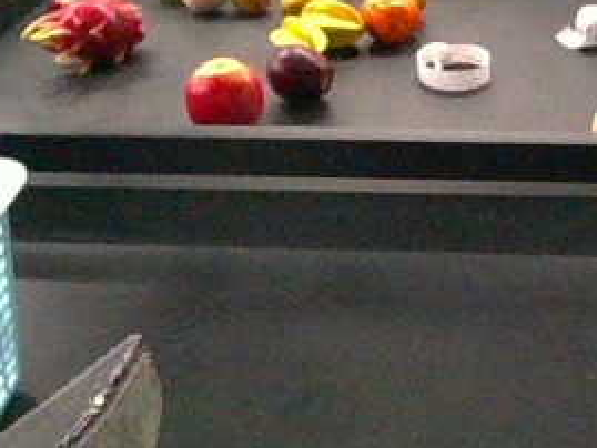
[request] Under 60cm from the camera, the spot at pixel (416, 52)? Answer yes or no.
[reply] No
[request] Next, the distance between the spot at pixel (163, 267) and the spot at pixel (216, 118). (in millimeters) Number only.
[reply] 272
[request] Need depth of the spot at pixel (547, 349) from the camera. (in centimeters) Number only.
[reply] 72
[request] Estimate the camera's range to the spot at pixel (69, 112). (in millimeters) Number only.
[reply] 1202
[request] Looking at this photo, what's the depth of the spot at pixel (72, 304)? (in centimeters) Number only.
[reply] 85
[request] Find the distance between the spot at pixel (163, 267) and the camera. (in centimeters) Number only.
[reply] 88
